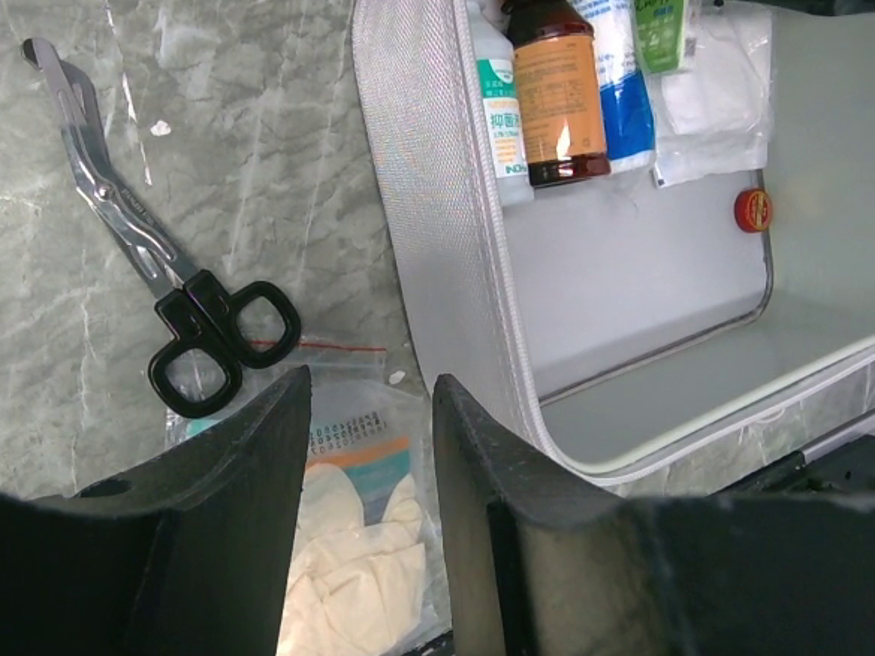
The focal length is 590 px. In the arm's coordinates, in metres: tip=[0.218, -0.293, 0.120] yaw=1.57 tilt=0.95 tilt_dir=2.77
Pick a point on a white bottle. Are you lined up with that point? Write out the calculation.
White bottle: at (491, 45)
Where the gripper would land if lowered straight down: (268, 353)
Error right in the image ~ 0.069 m
Error up in the image ~ 0.119 m
Image right, in the arm's axes = (cos(yaw), sin(yaw)) = (cos(1.57), sin(1.57)) = (0.001, 1.000)
Image up, in the arm's axes = (-sin(yaw), cos(yaw)) = (-1.000, 0.001)
Move = error right * image right + error up * image up = 0.069 * (0.001, 1.000) + 0.119 * (-1.000, 0.001) = (-0.119, 0.069) m
New position = tip + move = (0.218, -0.293) + (-0.119, 0.069) = (0.099, -0.224) m
Distance to move = sqrt((-0.119)**2 + 0.069**2) = 0.138 m
Lined up (within 0.02 m)? 0.138 >= 0.02, so no
